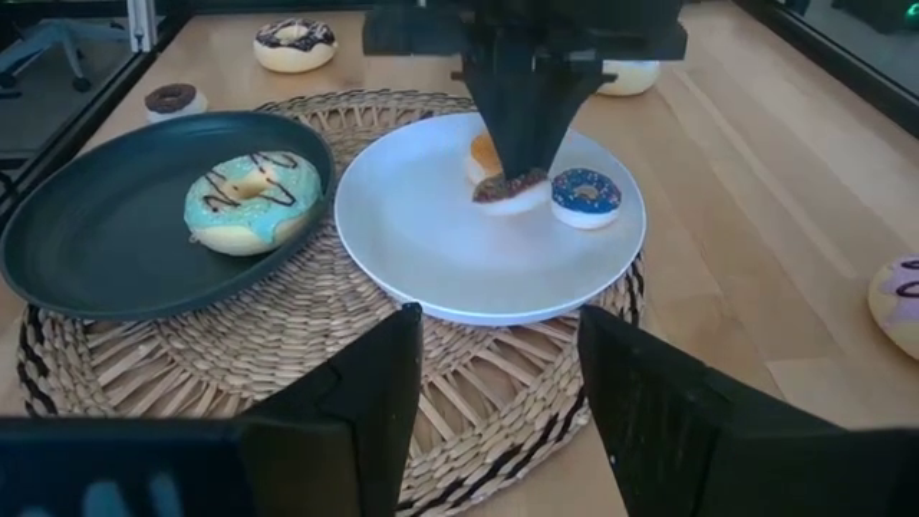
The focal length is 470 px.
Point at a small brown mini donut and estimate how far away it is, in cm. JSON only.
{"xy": [170, 98], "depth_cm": 40.4}
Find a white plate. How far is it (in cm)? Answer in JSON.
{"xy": [493, 270], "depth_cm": 28.1}
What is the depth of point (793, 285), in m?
0.288
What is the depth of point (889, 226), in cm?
32.7
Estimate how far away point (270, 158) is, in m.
0.302
